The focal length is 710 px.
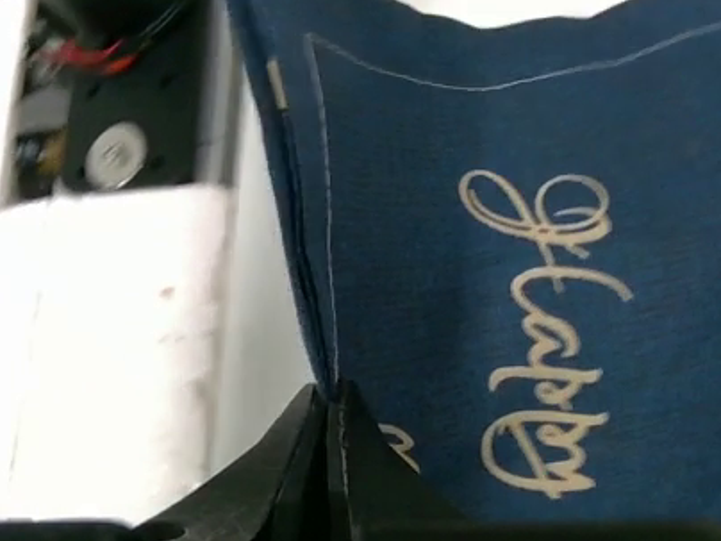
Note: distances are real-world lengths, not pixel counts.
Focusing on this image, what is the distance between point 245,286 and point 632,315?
5.92 inches

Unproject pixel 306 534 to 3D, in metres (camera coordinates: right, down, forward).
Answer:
(-0.006, 0.030, 0.079)

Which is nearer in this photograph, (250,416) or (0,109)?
(250,416)

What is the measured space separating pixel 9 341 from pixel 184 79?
143 millimetres

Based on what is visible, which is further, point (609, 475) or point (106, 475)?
point (106, 475)

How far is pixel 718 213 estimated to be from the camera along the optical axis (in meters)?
0.219

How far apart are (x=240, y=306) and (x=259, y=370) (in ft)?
0.094

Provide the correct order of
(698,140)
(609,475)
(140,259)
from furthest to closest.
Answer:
(140,259)
(698,140)
(609,475)

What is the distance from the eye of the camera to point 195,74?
1.059 ft

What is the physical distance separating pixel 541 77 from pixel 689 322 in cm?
9.8

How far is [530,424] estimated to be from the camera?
0.690ft

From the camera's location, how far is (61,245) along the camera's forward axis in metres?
0.324

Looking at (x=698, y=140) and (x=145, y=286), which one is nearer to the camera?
(x=698, y=140)

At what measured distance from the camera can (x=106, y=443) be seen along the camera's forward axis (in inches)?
11.22

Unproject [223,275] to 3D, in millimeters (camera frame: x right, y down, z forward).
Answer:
(-57, 3, 293)

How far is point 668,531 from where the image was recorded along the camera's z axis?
0.034 meters

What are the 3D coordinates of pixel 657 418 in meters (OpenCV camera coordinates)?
(0.087, 0.043, 0.204)

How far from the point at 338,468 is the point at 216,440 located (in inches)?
7.60

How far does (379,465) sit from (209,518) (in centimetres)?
2.7

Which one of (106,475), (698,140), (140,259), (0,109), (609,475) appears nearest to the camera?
(609,475)

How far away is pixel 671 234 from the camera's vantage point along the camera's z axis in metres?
0.220

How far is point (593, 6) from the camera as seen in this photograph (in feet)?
0.888

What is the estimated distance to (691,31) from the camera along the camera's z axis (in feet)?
0.789
